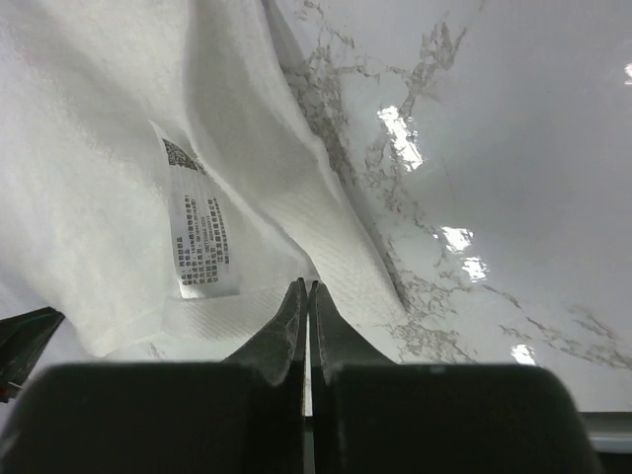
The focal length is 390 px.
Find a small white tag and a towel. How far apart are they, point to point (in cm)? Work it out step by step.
Small white tag: at (202, 256), depth ≈ 18.8 cm
Towel: at (97, 217), depth ≈ 27.4 cm
Difference in the image plane ≈ 10.4 cm
Depth difference = 27.4 - 18.8 = 8.6 cm
Straight-line distance = sqrt(difference in the image plane^2 + depth difference^2) = sqrt(10.4^2 + 8.6^2) = 13.5 cm
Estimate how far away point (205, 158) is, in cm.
18.5
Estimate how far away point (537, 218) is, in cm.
13.9
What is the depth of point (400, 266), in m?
0.18
